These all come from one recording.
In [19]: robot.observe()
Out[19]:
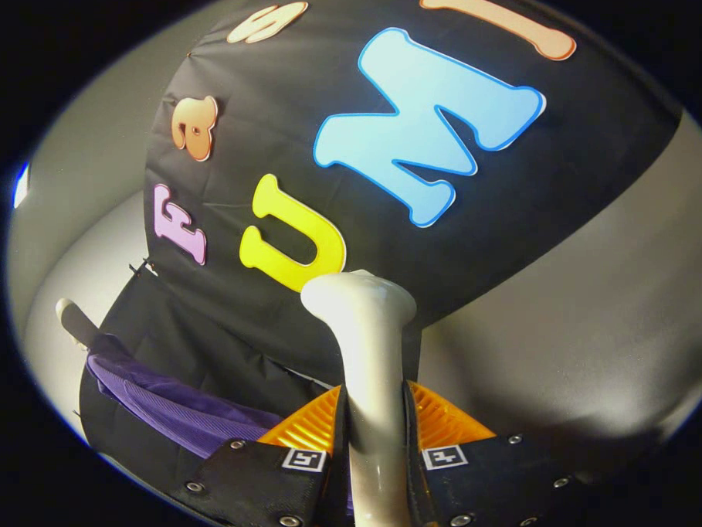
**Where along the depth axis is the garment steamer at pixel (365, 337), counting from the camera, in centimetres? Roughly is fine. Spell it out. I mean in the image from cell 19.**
fourteen centimetres

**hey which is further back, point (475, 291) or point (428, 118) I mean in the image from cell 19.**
point (475, 291)

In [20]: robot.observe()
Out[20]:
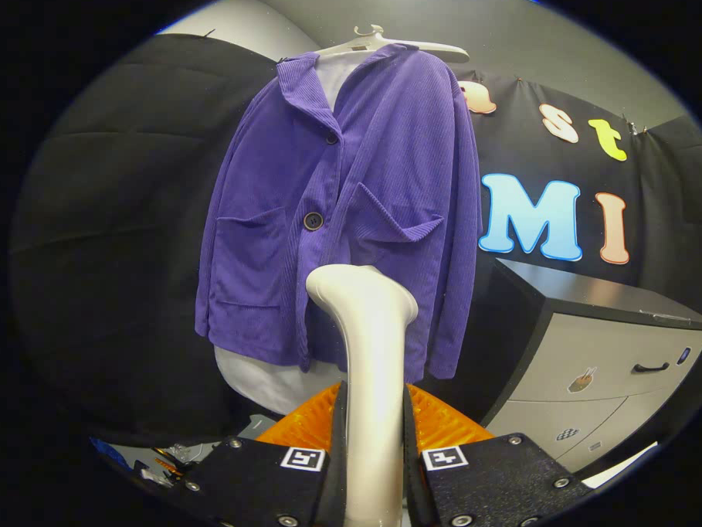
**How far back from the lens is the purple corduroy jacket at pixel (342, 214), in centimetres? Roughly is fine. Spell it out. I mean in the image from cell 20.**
twenty-seven centimetres

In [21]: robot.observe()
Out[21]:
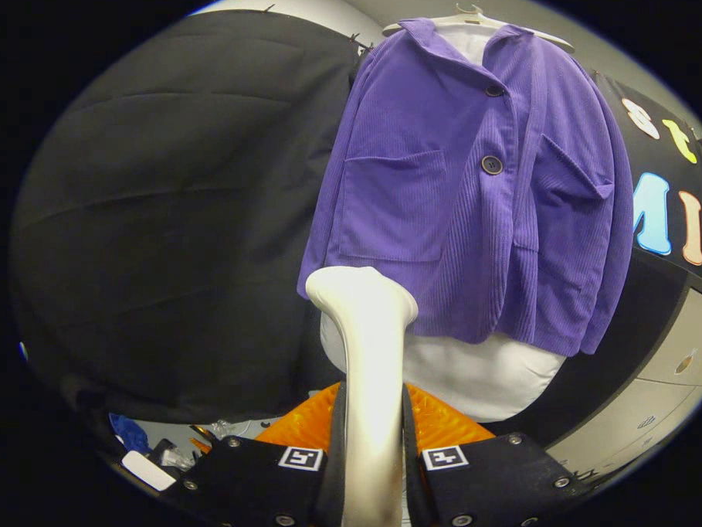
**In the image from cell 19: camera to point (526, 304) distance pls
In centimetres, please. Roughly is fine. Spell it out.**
sixteen centimetres

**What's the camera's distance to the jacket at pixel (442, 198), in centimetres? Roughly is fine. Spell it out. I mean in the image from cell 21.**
twenty-four centimetres

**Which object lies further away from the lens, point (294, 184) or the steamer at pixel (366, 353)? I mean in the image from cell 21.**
point (294, 184)

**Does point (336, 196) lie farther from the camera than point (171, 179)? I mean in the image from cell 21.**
no

